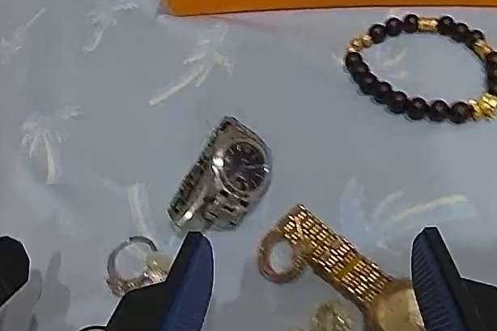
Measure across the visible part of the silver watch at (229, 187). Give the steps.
True size: about 2.7 cm
Edge pixels: (193, 165), (256, 203)
Size in pixels = sqrt((256 - 193)^2 + (203 - 165)^2) = 74 px
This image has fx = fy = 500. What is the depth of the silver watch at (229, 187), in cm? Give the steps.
Depth = focal length * true size / size in pixels = 500 * 2.7 / 74 = 18.2 cm
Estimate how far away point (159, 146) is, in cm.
20.6
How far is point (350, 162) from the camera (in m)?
0.180
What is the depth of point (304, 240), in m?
0.159
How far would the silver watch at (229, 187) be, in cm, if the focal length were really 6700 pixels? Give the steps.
Depth = focal length * true size / size in pixels = 6700 * 2.7 / 74 = 244.5 cm
